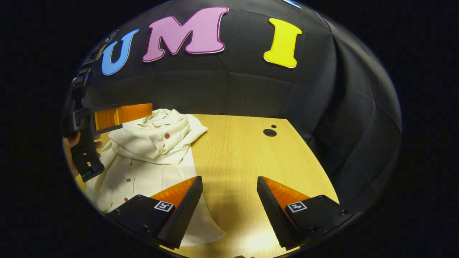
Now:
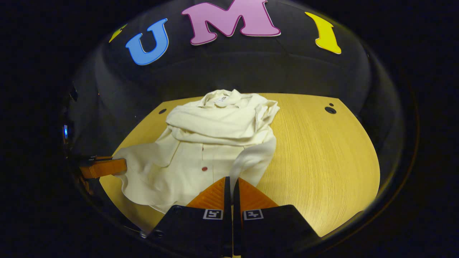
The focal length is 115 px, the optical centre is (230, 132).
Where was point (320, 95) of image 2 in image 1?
[264, 116]
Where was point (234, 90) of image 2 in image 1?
[173, 110]
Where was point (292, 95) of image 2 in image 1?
[231, 116]
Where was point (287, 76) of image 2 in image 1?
[226, 97]
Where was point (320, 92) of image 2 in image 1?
[266, 112]
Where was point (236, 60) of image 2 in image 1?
[177, 79]
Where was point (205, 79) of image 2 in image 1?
[151, 97]
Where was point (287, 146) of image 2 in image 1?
[200, 170]
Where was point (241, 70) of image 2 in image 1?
[182, 90]
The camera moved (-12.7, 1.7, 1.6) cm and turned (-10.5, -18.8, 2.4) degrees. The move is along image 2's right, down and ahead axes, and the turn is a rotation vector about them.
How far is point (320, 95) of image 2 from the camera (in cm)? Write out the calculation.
Match in image 1: (264, 116)
Lens distortion: too large to triangulate
Depth by eye ≈ 43.0 cm
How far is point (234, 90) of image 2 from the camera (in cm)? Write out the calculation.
Match in image 1: (173, 110)
Lens distortion: too large to triangulate
Depth by eye ≈ 52.2 cm
